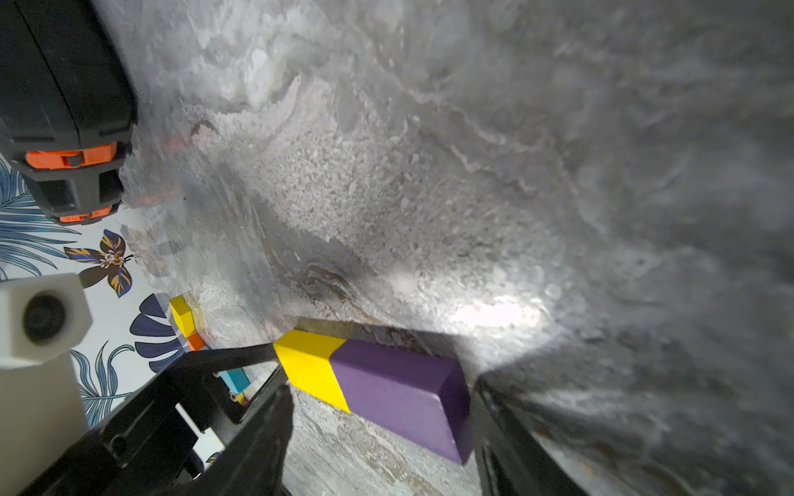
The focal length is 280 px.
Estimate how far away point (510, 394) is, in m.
0.091
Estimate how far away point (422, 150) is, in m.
0.080
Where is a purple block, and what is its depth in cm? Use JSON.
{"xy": [406, 389], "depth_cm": 9.7}
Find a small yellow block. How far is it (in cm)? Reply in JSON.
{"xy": [183, 315], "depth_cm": 36.1}
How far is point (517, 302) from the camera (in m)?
0.078
